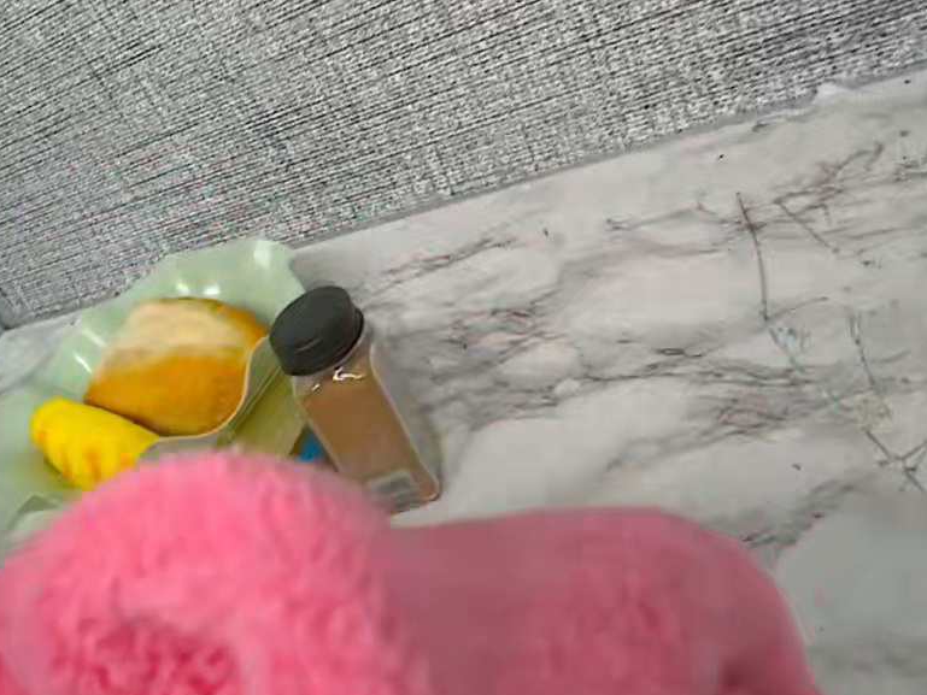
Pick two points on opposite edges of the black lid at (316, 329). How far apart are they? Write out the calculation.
Actual size ~ 4.0 cm
Opposite edges: (278, 357), (353, 304)
Apparent size = sqrt((353 - 278)**2 + (357 - 304)**2) = 92 px
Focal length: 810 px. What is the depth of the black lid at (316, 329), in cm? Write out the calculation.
Distance = focal length * actual size / apparent size = 810 * 4.0 / 92 = 35.2 cm
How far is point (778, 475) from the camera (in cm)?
32.3
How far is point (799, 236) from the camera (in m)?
0.416
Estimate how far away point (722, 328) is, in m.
0.396
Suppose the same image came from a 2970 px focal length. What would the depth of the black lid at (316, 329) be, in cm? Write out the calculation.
Distance = focal length * actual size / apparent size = 2970 * 4.0 / 92 = 129.1 cm
